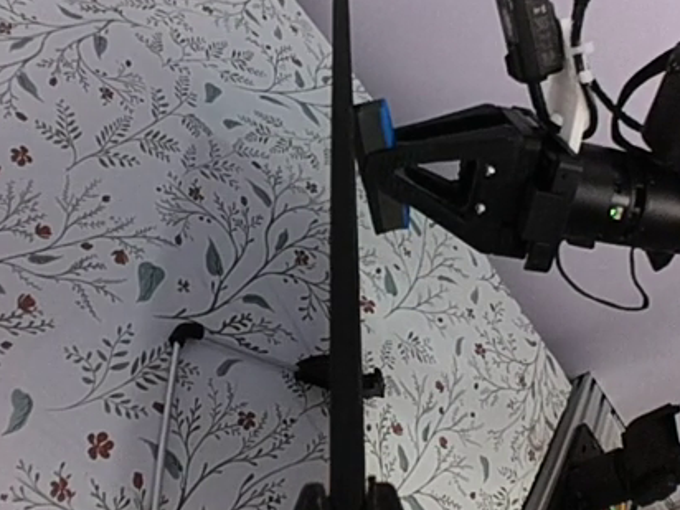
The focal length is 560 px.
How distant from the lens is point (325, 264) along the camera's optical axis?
1.628 ft

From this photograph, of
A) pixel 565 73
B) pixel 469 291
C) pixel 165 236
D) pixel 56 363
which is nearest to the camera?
pixel 565 73

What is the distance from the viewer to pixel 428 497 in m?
0.43

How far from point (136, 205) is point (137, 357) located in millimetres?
117

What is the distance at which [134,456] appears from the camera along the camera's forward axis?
29.6 centimetres

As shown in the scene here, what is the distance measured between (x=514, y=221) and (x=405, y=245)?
0.32 metres

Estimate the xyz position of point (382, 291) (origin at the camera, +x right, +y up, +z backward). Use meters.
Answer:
(0.039, -0.034, -0.528)

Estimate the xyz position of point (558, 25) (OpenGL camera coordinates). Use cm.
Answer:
(10.9, 11.3, -25.0)

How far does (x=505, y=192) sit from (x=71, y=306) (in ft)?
0.85

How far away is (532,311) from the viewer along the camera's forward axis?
0.76 meters

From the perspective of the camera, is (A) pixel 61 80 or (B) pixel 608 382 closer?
(A) pixel 61 80

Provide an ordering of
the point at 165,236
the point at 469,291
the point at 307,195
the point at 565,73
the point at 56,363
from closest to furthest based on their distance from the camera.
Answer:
the point at 565,73 → the point at 56,363 → the point at 165,236 → the point at 307,195 → the point at 469,291

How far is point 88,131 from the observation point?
15.40 inches

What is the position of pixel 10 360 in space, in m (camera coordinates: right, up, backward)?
(-0.183, -0.061, -0.274)

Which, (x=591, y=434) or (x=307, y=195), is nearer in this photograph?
(x=307, y=195)

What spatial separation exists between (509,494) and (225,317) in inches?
12.71

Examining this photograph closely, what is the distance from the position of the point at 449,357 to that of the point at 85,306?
0.35 metres

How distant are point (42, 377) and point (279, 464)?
16.4cm

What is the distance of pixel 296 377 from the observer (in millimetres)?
407

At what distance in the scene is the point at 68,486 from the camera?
0.26 metres

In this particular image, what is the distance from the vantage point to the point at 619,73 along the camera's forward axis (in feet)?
1.96

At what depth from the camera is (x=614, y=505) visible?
522mm

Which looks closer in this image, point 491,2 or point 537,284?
point 491,2
